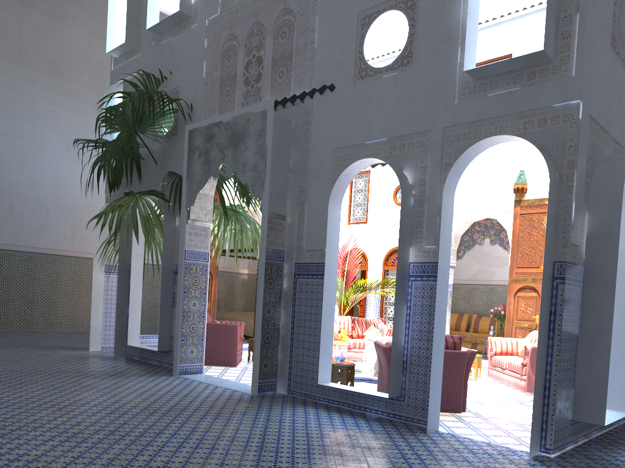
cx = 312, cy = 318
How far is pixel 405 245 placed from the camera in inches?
143

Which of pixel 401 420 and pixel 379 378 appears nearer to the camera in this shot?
pixel 401 420

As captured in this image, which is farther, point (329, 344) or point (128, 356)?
point (128, 356)

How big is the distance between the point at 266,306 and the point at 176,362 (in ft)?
4.14

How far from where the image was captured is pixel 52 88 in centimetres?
887

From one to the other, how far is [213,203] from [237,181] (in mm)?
553

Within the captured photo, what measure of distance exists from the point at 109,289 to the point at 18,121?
380 centimetres

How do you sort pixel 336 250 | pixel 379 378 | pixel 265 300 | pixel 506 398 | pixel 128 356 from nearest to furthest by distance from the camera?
1. pixel 336 250
2. pixel 265 300
3. pixel 379 378
4. pixel 506 398
5. pixel 128 356

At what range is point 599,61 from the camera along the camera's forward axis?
10.3 ft

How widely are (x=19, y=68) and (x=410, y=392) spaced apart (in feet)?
27.8

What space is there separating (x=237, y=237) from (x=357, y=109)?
3.46 meters

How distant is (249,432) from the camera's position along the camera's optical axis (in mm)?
3171

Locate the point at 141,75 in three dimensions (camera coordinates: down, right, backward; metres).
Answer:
(-2.65, -1.86, -5.82)

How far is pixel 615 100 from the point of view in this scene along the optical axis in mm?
3423

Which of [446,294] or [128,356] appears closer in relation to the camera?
[446,294]

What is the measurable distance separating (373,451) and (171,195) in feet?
12.4

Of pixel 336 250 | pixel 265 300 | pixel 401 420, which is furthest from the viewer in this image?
pixel 265 300

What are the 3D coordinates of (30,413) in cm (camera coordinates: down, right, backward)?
(59, -175, -331)

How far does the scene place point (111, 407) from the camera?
360cm

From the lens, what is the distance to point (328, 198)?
420 centimetres

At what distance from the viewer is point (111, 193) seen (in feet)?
22.0

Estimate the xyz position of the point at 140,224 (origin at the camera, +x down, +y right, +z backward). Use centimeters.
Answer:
(-107, -195, -608)

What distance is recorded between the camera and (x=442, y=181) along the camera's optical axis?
3.52 metres
